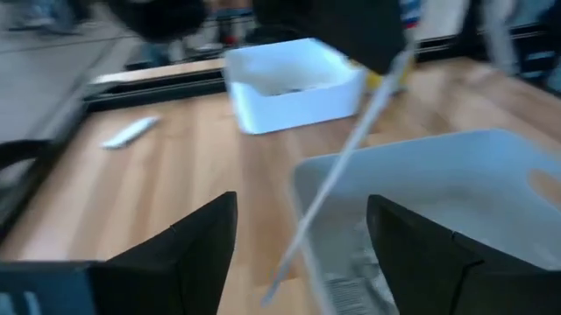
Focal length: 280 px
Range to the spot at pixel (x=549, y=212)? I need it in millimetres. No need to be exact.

213 mm

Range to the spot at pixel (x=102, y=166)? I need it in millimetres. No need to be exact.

376 mm

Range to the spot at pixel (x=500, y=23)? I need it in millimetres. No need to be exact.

515 mm

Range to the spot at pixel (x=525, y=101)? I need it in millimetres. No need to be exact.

434 mm

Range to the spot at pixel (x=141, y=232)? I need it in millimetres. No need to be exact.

285 mm

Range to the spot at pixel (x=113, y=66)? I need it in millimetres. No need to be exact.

3212 mm

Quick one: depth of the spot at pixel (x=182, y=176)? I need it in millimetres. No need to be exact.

350 mm

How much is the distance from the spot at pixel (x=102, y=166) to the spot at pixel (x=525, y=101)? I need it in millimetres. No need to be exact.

627 mm

